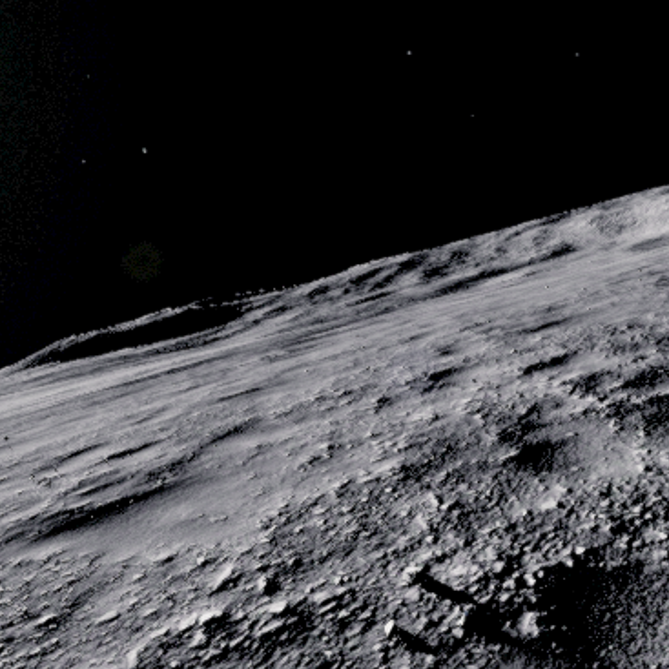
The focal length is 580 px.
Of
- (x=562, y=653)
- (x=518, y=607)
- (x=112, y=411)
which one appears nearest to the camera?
(x=562, y=653)

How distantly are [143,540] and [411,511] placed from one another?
61.5 inches

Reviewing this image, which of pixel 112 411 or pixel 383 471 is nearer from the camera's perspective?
pixel 383 471

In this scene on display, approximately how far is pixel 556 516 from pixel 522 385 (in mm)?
2359

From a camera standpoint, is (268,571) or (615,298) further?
(615,298)

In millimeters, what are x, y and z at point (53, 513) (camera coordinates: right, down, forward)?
(-2138, 1364, 4227)

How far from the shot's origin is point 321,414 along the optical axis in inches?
218

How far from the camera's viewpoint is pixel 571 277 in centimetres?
1580

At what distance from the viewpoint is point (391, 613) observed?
2.20 m

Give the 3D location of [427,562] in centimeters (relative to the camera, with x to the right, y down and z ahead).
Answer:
(36, 93, 249)

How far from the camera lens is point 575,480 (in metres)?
2.96

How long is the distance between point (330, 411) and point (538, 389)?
1.85 meters

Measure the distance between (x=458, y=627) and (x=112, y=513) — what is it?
107 inches

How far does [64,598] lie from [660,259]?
14.8 metres

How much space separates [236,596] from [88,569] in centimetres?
110

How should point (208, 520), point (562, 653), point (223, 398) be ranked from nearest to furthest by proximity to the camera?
point (562, 653) → point (208, 520) → point (223, 398)

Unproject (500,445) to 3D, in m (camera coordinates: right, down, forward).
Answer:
(0.94, 0.65, 3.61)

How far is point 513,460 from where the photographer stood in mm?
3353

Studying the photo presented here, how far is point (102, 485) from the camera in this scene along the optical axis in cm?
471

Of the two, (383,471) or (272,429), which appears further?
(272,429)

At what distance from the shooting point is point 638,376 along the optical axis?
4.42 metres

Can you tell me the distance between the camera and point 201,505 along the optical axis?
145 inches

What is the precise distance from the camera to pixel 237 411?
6.78 meters
